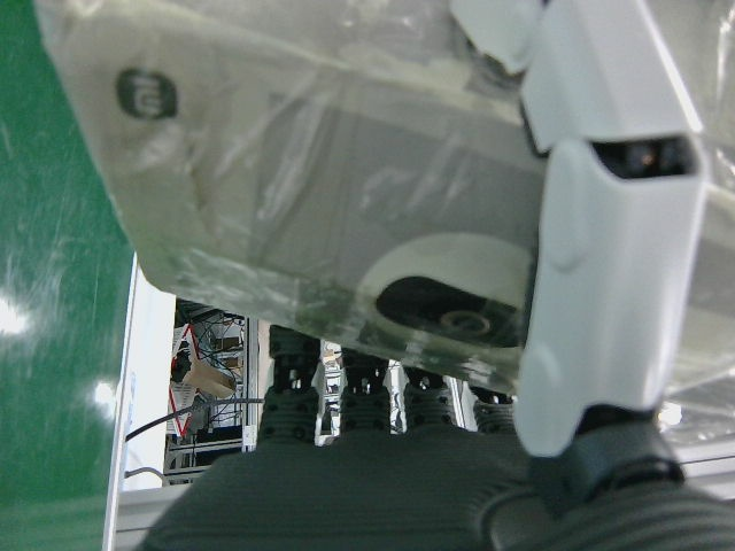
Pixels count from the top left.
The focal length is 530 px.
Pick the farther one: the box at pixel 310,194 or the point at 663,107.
The box at pixel 310,194.
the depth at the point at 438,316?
11cm.
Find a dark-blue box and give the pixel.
Not in view.
